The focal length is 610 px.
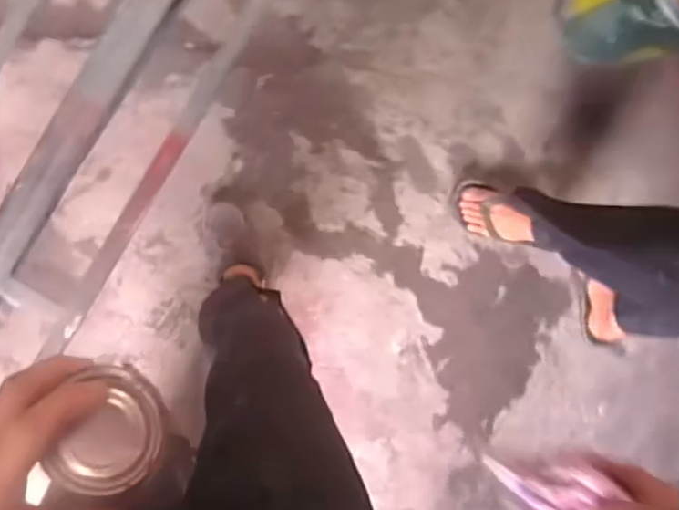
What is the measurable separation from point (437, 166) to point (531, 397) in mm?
555

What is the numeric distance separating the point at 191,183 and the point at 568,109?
0.820m

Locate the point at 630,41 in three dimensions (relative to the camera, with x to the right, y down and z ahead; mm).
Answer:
(544, -406, 1394)

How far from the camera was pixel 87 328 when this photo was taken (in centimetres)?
117.6

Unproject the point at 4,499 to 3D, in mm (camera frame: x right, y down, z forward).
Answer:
(-171, 126, 276)

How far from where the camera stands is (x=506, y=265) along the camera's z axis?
1440 mm

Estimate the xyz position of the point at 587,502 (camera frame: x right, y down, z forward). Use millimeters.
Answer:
(220, 230, 602)

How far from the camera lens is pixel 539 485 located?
2.145ft

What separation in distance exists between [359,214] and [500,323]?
0.401 m

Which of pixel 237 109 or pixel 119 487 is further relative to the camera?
pixel 237 109

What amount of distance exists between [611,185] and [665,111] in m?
0.162

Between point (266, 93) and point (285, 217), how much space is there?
0.826ft

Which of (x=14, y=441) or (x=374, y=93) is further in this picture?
(x=374, y=93)

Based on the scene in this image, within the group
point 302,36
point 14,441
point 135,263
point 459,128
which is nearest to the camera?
point 14,441

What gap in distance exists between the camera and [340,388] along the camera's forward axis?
1.315 meters

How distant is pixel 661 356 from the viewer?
4.978ft

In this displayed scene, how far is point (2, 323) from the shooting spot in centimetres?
112.7

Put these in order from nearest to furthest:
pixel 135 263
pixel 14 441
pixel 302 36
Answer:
pixel 14 441, pixel 135 263, pixel 302 36

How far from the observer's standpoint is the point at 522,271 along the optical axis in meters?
1.446

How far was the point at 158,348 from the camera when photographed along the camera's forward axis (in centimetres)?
119.0

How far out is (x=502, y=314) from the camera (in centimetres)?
145.0

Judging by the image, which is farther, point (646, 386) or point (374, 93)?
point (646, 386)

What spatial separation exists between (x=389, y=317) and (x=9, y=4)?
1.003 m
